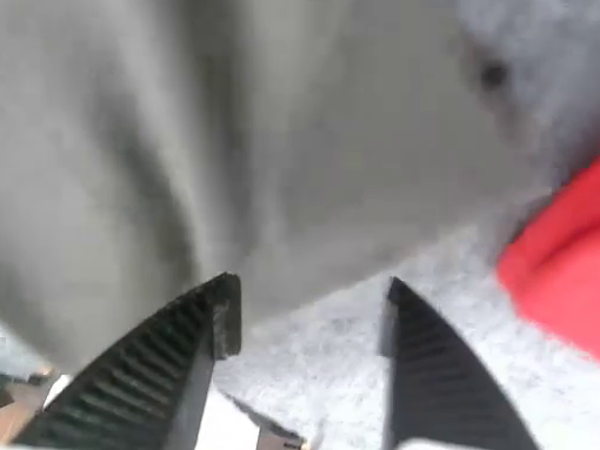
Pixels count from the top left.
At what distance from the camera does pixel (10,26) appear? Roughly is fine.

Depth: 12 centimeters.

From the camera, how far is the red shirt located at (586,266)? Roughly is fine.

Roughly 12 centimeters from the viewpoint.

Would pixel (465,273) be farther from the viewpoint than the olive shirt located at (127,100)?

yes

